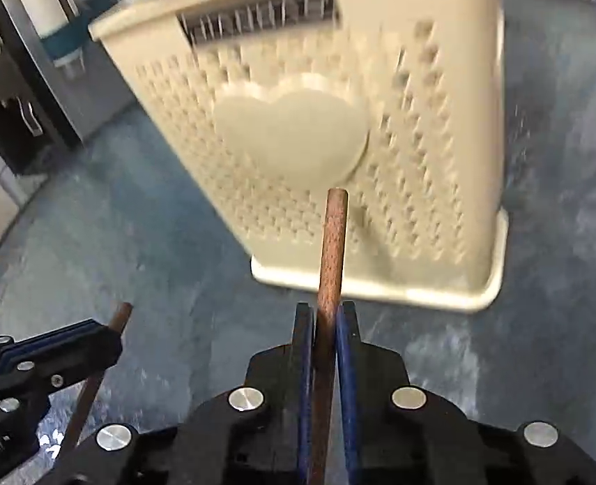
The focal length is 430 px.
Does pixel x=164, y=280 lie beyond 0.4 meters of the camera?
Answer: no
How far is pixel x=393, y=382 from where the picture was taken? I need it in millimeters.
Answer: 90 millimeters
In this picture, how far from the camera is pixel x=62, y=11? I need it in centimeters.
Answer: 61.1 centimeters
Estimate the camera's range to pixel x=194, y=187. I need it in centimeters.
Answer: 32.5 centimeters
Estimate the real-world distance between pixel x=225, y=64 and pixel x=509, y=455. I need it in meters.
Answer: 0.128 meters
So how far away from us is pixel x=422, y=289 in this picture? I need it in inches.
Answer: 7.5 inches
